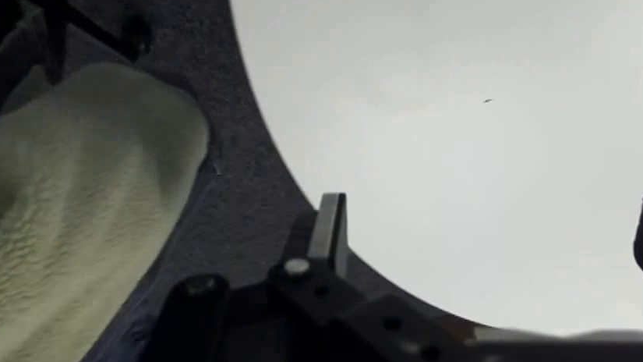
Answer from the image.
Q1. Depth of the spot at (475, 252) from the viewer, in cm?
A1. The z-distance from the camera to the spot at (475, 252) is 67.4 centimetres.

Q2. Depth of the spot at (467, 154) from the viewer, in cm?
A2. The z-distance from the camera to the spot at (467, 154) is 57.4 centimetres.

Q3. Depth of the spot at (471, 168) from the viewer, in cm?
A3. The z-distance from the camera to the spot at (471, 168) is 58.7 centimetres.

Q4. Depth of the spot at (184, 19) from the viewer, in cm?
A4. The z-distance from the camera to the spot at (184, 19) is 121.3 centimetres.

